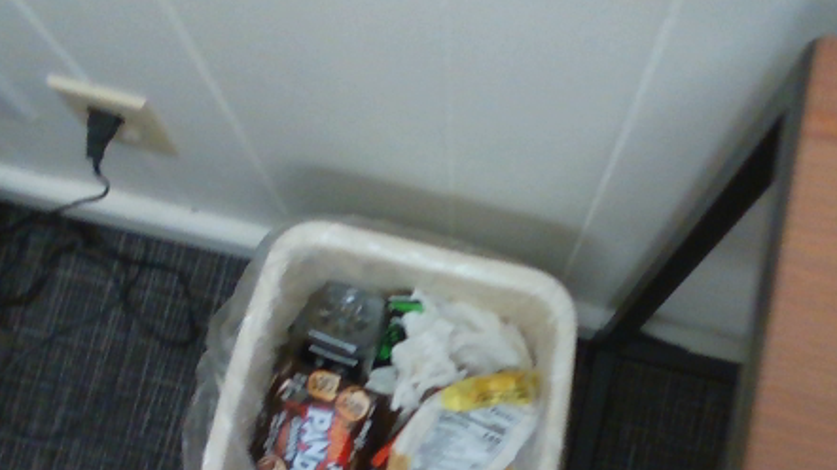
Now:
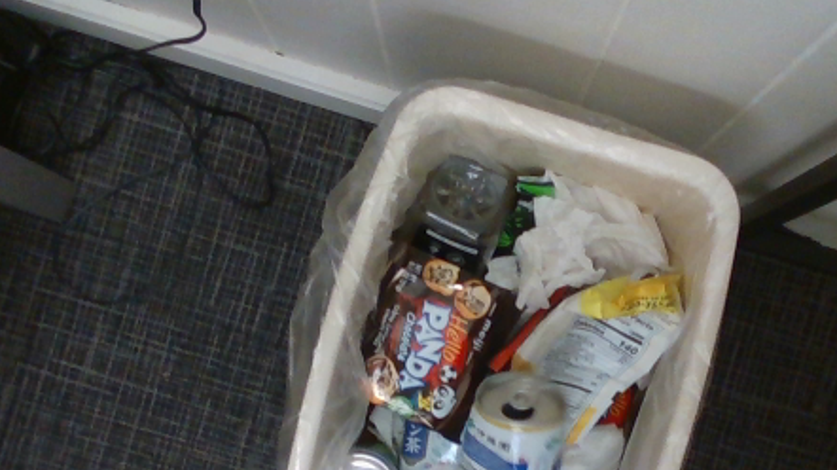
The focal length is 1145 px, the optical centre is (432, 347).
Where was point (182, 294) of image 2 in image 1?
[113, 426]
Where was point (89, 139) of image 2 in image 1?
[26, 294]
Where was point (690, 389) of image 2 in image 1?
[539, 469]
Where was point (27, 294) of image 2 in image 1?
out of view
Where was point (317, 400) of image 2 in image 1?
out of view
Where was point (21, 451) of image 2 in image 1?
out of view
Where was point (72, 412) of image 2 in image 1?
out of view
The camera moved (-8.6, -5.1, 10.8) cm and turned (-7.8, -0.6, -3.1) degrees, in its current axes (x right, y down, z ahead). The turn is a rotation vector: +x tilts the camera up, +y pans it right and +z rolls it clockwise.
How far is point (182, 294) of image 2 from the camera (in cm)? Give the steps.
Same point in image 1: (113, 426)
Lens distortion: small
Corrected for the turn = (113, 426) rotated by (7.8, 0.6, 3.1) degrees = (126, 253)
Parallax in x = 126 - 182 = -56 px
Pixels from centre = 126 - 432 = -306 px
Depth = (focal length * move right - pixels from centre * move ahead) / parallax = (1145 * (-8.6) - (-306) * 10.8) / (-56) = (-9847 - (-3304.8)) / (-56) = -6542.2 / (-56) = 116.8 cm
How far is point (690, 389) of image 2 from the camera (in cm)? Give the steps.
Same point in image 1: (539, 469)
Lens distortion: small
Corrected for the turn = (539, 469) rotated by (7.8, 0.6, 3.1) degrees = (548, 319)
Parallax in x = 548 - 690 = -142 px
Pixels from centre = 548 - 432 = 116 px
Depth = (focal length * move right - pixels from centre * move ahead) / parallax = (1145 * (-8.6) - 116 * 10.8) / (-142) = (-9847 - 1252.8) / (-142) = -11099.8 / (-142) = 78.2 cm
